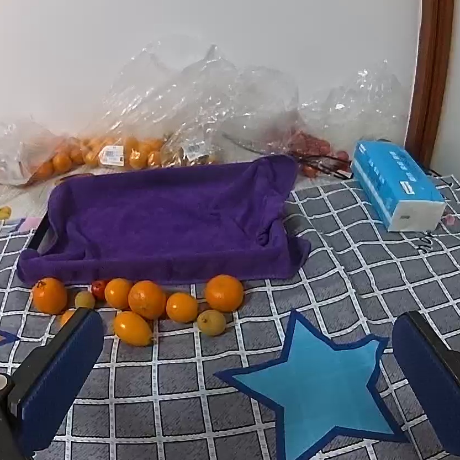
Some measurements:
Tap the blue tissue pack on its side nearest the yellowish fruit near (x=212, y=322). Does it scoot left or right as the camera sees it? Answer: right
Is the blue tissue pack closer to the image's left edge than to its right edge? Answer: no
Suppose the blue tissue pack gets the label 'larger item' and the orange near (x=225, y=292) gets 'smaller item'. Is that labeling mistaken? Answer: no
A case fits the orange near (x=225, y=292) snugly. Would there be room to spare if the blue tissue pack were put in it instead? Answer: no
